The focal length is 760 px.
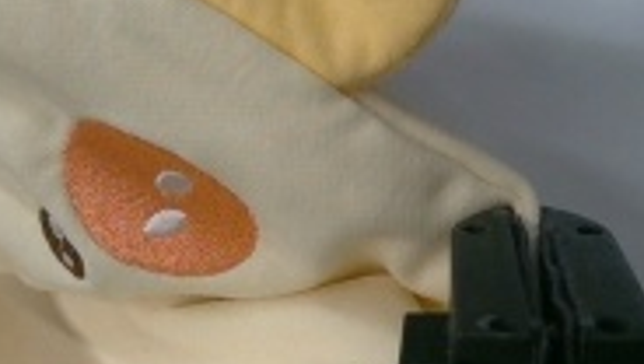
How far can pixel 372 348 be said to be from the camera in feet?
0.41

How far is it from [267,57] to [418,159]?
0.088 ft

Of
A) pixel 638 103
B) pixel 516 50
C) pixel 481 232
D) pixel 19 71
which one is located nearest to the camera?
pixel 481 232

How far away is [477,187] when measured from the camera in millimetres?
118

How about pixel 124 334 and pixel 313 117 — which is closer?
pixel 313 117

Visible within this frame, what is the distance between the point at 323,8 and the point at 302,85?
0.036 ft

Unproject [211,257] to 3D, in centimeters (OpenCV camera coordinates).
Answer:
(-1.9, 1.4, 14.0)

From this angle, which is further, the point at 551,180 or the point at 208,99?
the point at 551,180

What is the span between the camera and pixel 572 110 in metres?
0.17

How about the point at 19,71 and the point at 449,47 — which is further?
the point at 449,47

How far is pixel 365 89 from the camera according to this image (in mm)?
118

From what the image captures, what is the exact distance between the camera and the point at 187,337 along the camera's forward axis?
16.3 cm

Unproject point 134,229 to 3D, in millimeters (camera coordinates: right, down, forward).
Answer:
(-32, 9, 142)

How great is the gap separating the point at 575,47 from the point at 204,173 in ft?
0.32

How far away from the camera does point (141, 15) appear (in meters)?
0.11

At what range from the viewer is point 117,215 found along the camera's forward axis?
0.14m

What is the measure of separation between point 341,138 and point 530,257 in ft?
0.11

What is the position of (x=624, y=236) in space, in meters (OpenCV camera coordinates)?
(0.063, 0.011, 0.150)

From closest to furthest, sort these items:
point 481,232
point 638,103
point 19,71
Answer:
point 481,232
point 19,71
point 638,103

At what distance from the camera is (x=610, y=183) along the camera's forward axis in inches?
6.17

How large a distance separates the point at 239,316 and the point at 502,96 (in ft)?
0.27

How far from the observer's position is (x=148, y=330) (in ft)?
0.56

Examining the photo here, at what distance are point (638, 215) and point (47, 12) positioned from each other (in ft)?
0.37
